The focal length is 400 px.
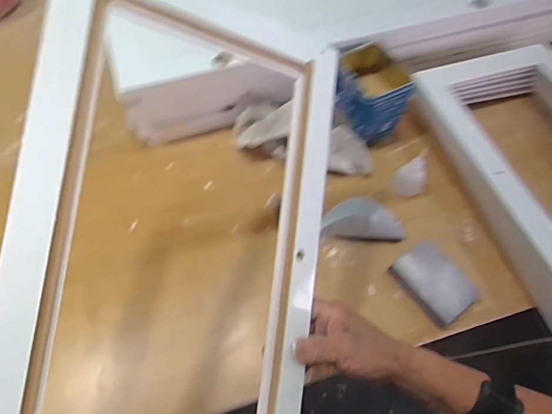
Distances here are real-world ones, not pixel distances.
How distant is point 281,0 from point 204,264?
76.4 centimetres

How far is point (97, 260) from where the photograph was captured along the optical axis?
53.0cm

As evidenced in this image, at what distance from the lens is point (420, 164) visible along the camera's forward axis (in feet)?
1.851

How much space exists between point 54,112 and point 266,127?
1.278 ft

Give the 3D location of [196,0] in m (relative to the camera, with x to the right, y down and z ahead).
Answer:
(-0.218, -0.564, 1.072)

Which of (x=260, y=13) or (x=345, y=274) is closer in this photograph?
(x=345, y=274)

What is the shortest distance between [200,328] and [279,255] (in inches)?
7.73

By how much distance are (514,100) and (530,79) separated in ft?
0.163

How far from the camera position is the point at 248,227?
562 millimetres

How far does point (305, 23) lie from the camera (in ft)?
3.323

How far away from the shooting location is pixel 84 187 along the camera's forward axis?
0.563m

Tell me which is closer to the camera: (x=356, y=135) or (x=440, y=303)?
(x=440, y=303)

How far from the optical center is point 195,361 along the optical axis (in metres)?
0.475

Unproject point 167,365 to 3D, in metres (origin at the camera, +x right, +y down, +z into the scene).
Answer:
(-0.130, 0.190, 0.471)

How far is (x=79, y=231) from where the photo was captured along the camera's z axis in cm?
53.5

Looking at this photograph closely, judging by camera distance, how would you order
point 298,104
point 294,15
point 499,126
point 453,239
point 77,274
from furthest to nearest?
point 294,15 > point 499,126 > point 453,239 > point 77,274 > point 298,104

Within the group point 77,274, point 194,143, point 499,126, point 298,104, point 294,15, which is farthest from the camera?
point 294,15

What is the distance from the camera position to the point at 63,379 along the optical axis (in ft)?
1.429

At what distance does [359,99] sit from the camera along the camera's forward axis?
58.7 cm

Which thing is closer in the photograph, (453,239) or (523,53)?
(453,239)

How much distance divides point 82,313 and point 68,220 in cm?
26.7

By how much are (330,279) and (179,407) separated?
0.248 meters

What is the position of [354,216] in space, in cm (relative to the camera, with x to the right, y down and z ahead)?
(10.7, 1.2, 54.5)
